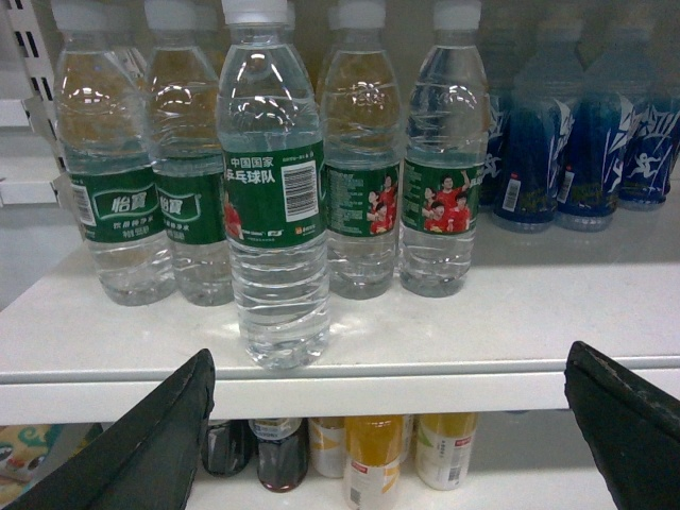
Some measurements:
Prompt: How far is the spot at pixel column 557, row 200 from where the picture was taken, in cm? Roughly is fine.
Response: approx. 50cm

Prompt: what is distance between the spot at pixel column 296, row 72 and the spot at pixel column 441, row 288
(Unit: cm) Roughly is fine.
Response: approx. 22cm

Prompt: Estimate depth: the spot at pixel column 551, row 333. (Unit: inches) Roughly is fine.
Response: approx. 13in

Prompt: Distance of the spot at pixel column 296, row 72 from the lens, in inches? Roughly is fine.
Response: approx. 9in

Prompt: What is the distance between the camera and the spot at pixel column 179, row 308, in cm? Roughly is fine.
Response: approx. 36cm

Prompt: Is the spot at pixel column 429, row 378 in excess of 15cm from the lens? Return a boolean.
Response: true

